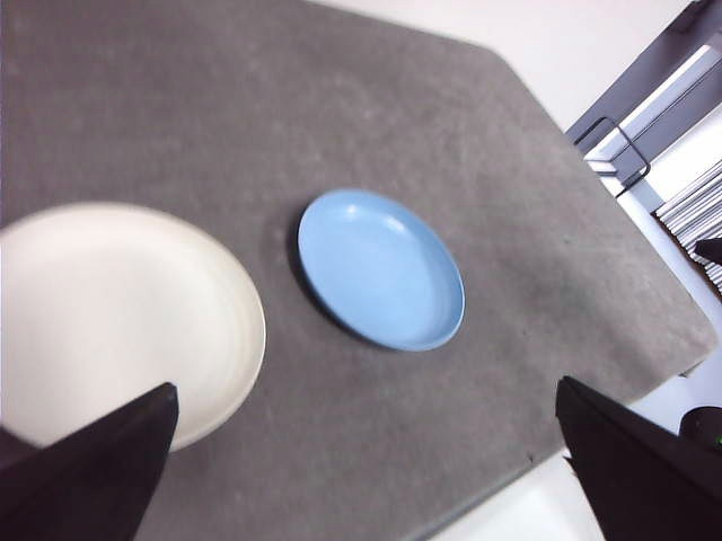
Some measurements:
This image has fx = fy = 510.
**Question:** is pixel (625, 256) nearer to camera compared to pixel (449, 38)
A) Yes
B) No
**Answer:** A

**Question:** Find the distance between pixel (601, 94) and the camera.
A) 61 in
B) 32 in
**Answer:** A

**Question:** How far is pixel (483, 185) from me, looking through this camera?
A) 143 in
B) 52 in
C) 86 in
D) 31 in
**Answer:** D

